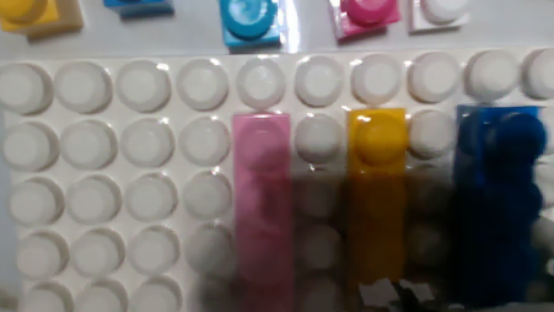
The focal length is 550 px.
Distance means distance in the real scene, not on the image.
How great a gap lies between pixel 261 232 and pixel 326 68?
0.097m

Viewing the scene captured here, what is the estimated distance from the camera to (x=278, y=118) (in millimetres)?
298

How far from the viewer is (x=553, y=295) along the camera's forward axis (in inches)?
12.69

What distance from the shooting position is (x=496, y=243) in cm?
28.1

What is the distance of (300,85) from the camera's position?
30.2cm

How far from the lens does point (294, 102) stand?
31.7 centimetres

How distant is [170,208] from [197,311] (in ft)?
0.211

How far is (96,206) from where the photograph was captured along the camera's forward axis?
0.310 metres

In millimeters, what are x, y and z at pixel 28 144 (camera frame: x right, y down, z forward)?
(-132, -6, 303)

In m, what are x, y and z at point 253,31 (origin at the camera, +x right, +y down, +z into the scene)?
(-0.012, -0.063, 0.285)

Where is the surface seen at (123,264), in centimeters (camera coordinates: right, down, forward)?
(-9.0, 6.4, 32.9)

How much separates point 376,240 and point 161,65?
0.154 metres

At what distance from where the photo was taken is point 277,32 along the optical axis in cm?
29.7

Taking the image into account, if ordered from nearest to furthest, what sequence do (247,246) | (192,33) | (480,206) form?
(480,206)
(247,246)
(192,33)

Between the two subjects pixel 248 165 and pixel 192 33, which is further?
pixel 192 33

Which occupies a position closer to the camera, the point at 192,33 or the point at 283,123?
the point at 283,123

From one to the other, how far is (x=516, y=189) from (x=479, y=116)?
0.137ft

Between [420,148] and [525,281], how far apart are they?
0.289ft

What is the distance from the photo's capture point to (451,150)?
1.023 ft

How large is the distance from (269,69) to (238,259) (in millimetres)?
106

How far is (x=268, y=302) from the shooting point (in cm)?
31.7

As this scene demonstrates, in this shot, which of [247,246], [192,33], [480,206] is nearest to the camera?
[480,206]
